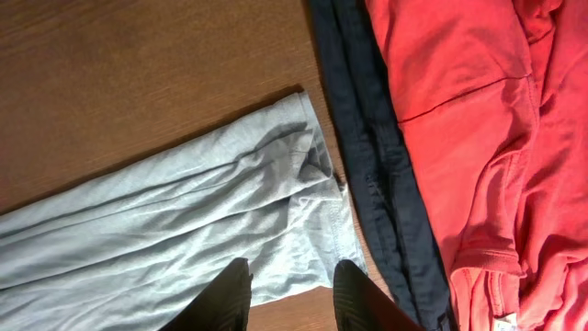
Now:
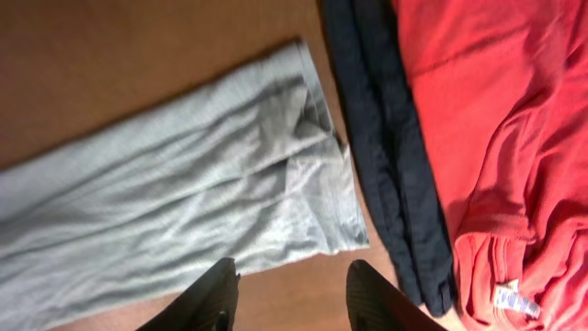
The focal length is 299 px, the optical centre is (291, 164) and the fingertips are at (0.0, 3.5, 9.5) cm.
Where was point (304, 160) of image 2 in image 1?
[305, 197]
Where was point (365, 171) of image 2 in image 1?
[362, 208]
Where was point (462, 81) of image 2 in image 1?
[448, 126]
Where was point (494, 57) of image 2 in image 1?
[476, 105]
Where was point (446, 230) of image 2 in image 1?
[441, 264]
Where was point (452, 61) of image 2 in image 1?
[438, 108]
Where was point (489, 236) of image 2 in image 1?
[483, 270]
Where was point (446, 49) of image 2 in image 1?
[432, 98]
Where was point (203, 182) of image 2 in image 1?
[212, 216]
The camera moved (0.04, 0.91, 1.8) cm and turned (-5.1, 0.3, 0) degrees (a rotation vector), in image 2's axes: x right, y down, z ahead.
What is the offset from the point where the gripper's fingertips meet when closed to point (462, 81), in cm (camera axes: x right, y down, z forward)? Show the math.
Match in image 1: (448, 126)
Lens distortion: small
Corrected for the turn = (448, 126) rotated by (5.1, -0.3, 0) degrees = (448, 99)
Disparity in y = 99 − 81 = 18 px
Pixels from centre = 99 − 164 = -65 px
Depth = (focal length × move down − pixels from centre × move ahead) / disparity = (299 × 0.91 − (-65) × 1.8) / 18 = (272.09 − (-117)) / 18 = 389.09 / 18 = 21.6 cm
Right of the camera ≈ 12.5 cm
Down from the camera ≈ -6.1 cm
Offset = (right, down, depth) − fingertips = (12.5, -6.1, 21.6) − (0.0, 3.5, 9.5) = (12.5, -9.6, 12.1) cm
Between the fingers? no
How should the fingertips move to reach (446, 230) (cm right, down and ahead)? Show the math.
Match in image 1: (441, 264)
Lens distortion: small, but there's too little parallax to triangulate reliably
Depth ≈ 26.4 cm
Right of the camera = (x − centre x) × depth / focal length = (446 − 291) × 26.4 / 299 = 13.7 cm
Down from the camera = (y − centre y) × depth / focal length = (230 − 164) × 26.4 / 299 = 5.8 cm
Offset = (right, down, depth) − fingertips = (13.7, 5.8, 26.4) − (0.0, 3.5, 9.5) = (13.7, 2.3, 16.9) cm
Between the fingers? no
